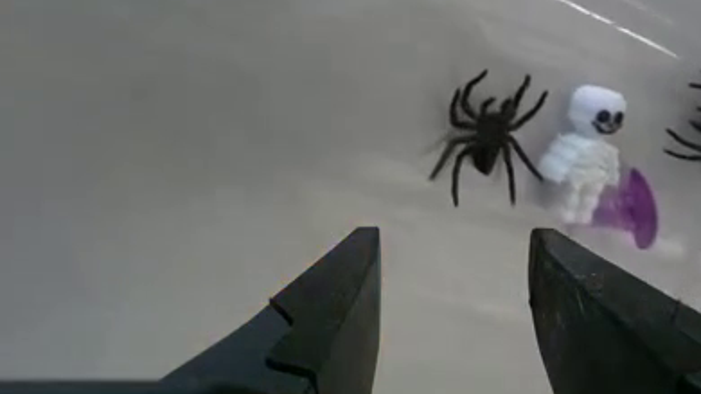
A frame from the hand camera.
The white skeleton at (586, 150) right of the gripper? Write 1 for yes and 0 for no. 1
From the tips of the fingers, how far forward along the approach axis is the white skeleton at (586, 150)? 0.046 metres
